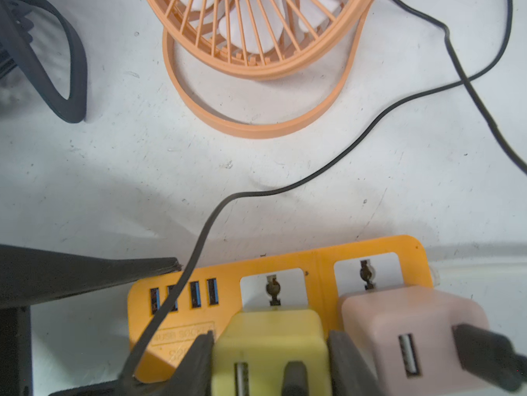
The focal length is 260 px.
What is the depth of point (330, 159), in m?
0.179
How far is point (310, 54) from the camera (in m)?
0.130
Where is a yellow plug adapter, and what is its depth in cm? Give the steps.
Location: (271, 352)
Endpoints: (212, 362), (329, 362)
Size in pixels = 329 - 212 = 117 px
Real size ~ 3.5 cm
Depth = focal length * real size / size in pixels = 260 * 3.5 / 117 = 7.8 cm
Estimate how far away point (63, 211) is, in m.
0.177
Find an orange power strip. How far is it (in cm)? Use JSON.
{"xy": [209, 302], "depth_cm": 13.9}
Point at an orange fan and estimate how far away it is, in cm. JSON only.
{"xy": [258, 10], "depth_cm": 13.5}
